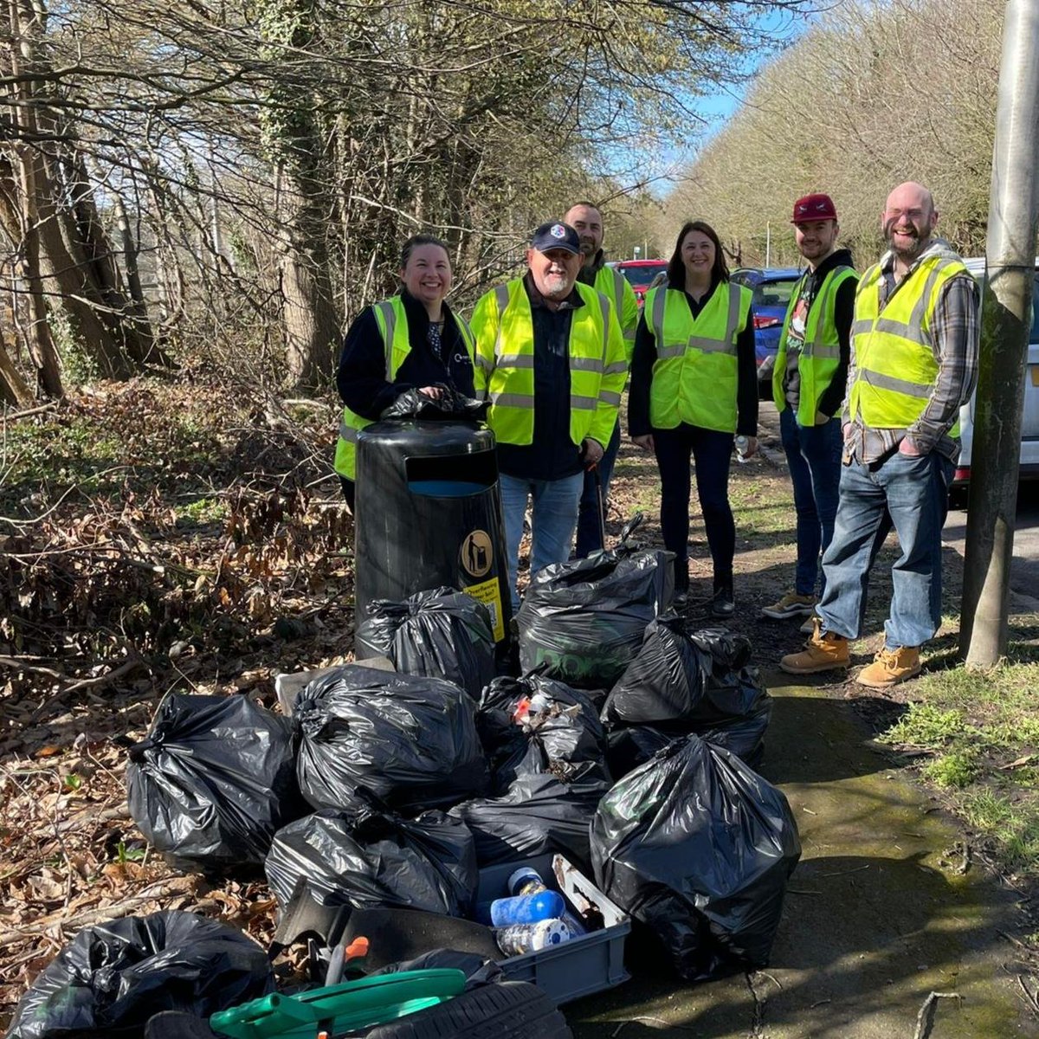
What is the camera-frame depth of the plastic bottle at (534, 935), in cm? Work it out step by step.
Edges: (497, 945), (573, 930)
Real size across the view ≈ 17.8 cm
Size in the image = √((573 − 497)² + (945 − 930)²) = 77 px
Focal length ≈ 1030 px
Depth = focal length × real size / size in the image = 1030 × 17.8 / 77 = 238.1 cm
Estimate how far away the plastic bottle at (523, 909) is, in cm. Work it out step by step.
Edges: (490, 916), (564, 901)
Real size across the view ≈ 18.1 cm
Size in the image = √((564 − 490)² + (916 − 901)²) = 76 px
Depth = focal length × real size / size in the image = 1030 × 18.1 / 76 = 245.3 cm
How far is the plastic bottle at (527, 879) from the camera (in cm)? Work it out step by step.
Edges: (507, 886), (547, 886)
Real size across the view ≈ 10.0 cm
Size in the image = 547 − 507 = 40 px
Depth = focal length × real size / size in the image = 1030 × 10.0 / 40 = 257.5 cm
